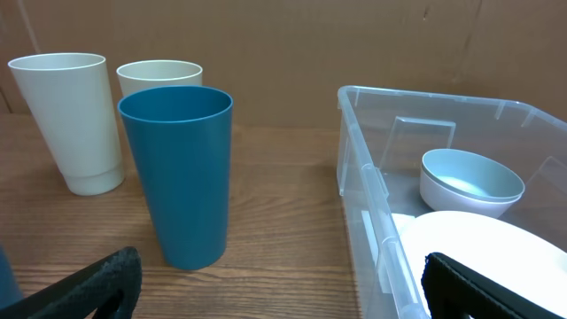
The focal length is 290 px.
If the hand keeps moving straight where it points, how far until the fingertips are level with the container at (399, 123)? Measure in centimetres. Digits only.
=> 33.9
Right or left: which way to slide the gripper toward the container at (399, 123)?
=> right
